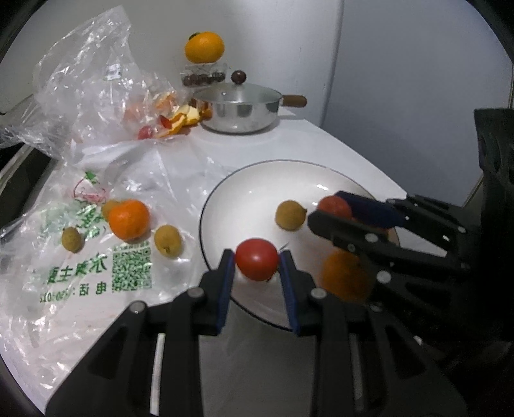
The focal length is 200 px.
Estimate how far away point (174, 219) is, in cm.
17.0
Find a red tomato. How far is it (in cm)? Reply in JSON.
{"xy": [256, 263], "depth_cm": 10.8}
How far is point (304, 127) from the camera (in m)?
0.380
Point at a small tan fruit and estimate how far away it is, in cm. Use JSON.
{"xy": [290, 214], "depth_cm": 16.1}
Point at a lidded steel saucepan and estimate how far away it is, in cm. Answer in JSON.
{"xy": [239, 111], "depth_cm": 28.6}
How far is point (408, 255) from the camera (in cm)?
7.0
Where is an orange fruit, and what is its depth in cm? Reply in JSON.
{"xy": [204, 48], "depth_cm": 32.3}
